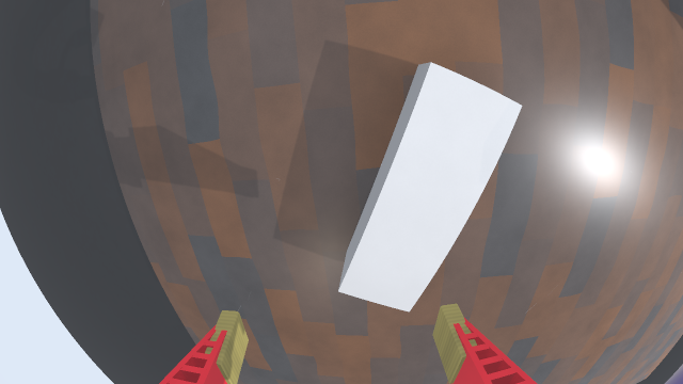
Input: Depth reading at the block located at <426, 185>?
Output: 5.7 inches
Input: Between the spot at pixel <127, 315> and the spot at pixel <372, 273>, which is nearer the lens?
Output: The spot at pixel <372, 273>
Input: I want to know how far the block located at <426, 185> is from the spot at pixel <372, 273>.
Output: 2.6 inches
